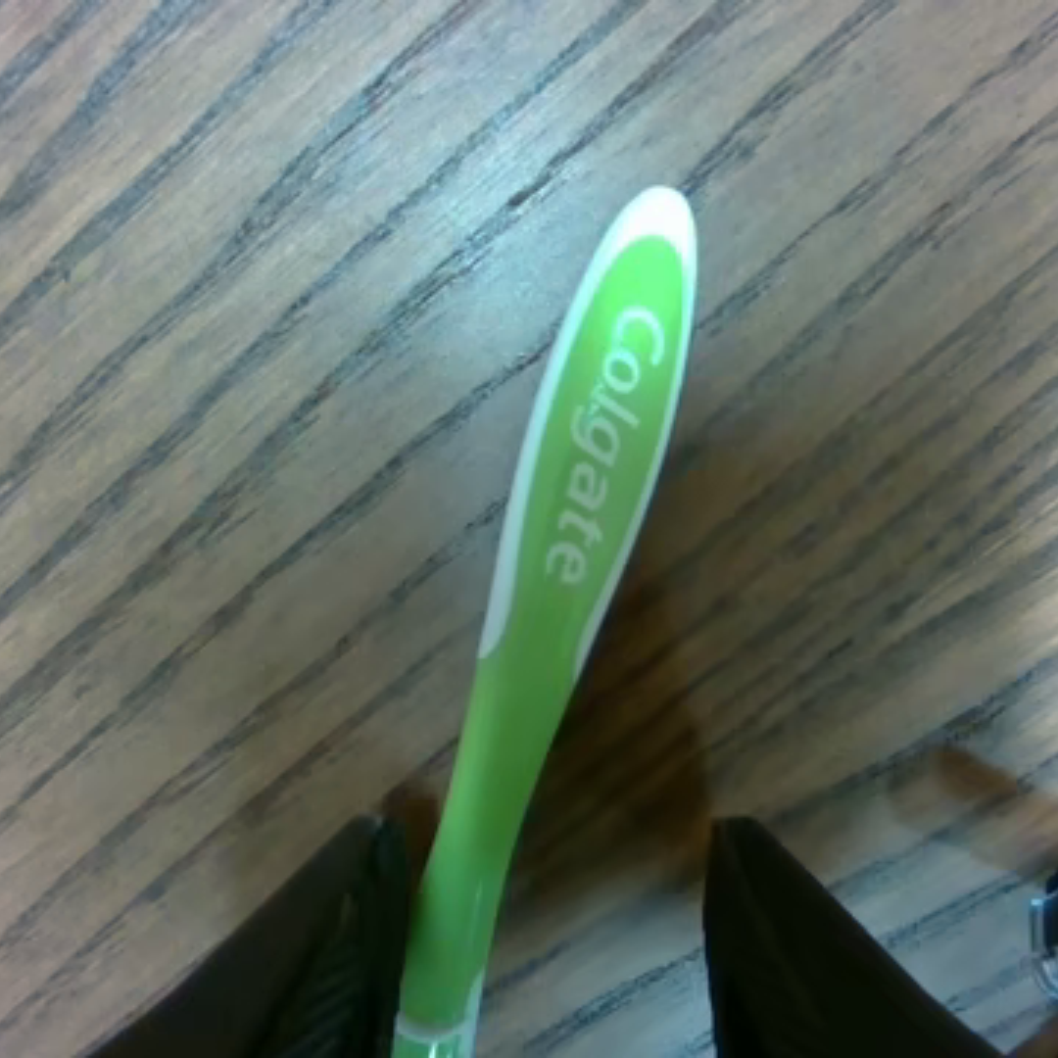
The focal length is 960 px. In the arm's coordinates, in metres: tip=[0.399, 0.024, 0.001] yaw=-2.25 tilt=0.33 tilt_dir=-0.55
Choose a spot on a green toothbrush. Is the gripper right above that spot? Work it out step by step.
Green toothbrush: at (595, 442)
Going straight down, the gripper lands at: (540, 834)
Offset right in the image ≈ 0.005 m
Offset up in the image ≈ 0.043 m
Image right, in the arm's axes = (cos(yaw), sin(yaw)) = (cos(-2.25), sin(-2.25)) = (-0.628, -0.778)
Image up, in the arm's axes = (-sin(yaw), cos(yaw)) = (0.778, -0.628)
Move = offset right · image right + offset up · image up = 0.005 · (-0.628, -0.778) + 0.043 · (0.778, -0.628) = (0.030, -0.031) m
Target = tip + move = (0.399, 0.024) + (0.030, -0.031) = (0.429, -0.007) m
Length of the move = √(0.030² + (-0.031)²) = 0.043 m
Lined up (within 0.02 m)? 0.043 ≥ 0.02, so no
